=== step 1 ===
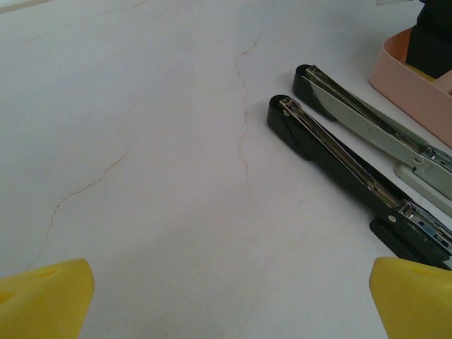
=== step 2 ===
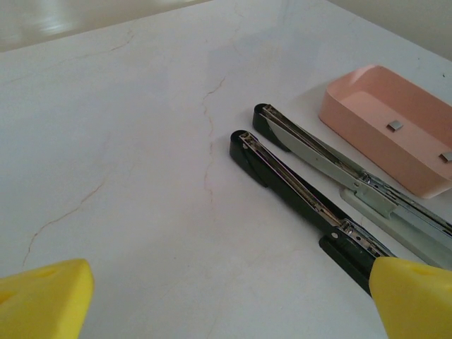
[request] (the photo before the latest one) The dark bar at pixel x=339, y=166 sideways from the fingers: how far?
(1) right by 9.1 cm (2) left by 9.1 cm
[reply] (1) right by 9.1 cm
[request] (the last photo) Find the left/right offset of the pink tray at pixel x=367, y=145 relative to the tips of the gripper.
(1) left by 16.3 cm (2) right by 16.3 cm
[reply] (2) right by 16.3 cm
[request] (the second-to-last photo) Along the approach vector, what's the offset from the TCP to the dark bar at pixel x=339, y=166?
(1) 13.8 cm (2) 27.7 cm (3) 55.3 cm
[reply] (1) 13.8 cm
